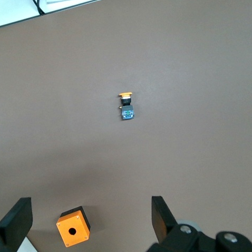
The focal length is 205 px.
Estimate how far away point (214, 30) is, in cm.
60.1
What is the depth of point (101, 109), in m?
0.626
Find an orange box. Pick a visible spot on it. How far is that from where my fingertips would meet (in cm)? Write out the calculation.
Where the fingertips would meet: pixel (91, 200), depth ≈ 16.4 cm
Orange box: pixel (73, 226), depth ≈ 58.3 cm
Forward = object depth - fingertip depth = 58.3 - 16.4 = 41.9 cm
Right of the fingertips ≈ -7.8 cm
Down from the fingertips ≈ 23.0 cm
Straight-line distance = sqrt(forward^2 + right^2 + down^2) = sqrt(41.9^2 + (-7.8)^2 + 23.0^2) = 48.4 cm
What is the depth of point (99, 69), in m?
0.619
